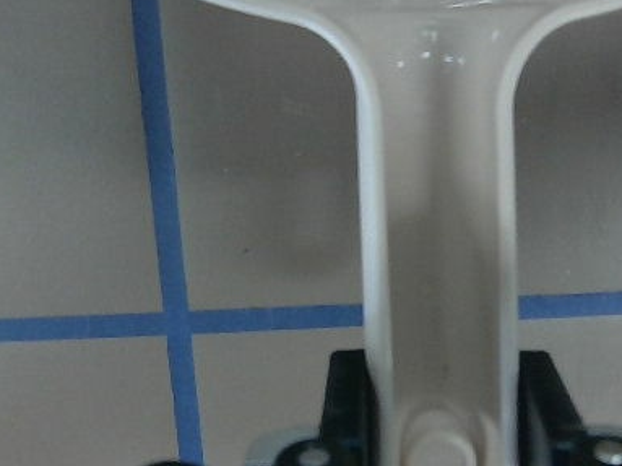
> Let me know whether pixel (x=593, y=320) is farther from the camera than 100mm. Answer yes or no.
Yes
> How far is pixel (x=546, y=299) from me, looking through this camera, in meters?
0.30m
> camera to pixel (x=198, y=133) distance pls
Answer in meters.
0.29m
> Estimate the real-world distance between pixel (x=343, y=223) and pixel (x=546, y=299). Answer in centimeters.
9cm
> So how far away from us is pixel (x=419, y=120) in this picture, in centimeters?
15cm
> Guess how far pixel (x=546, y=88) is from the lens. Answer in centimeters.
28cm
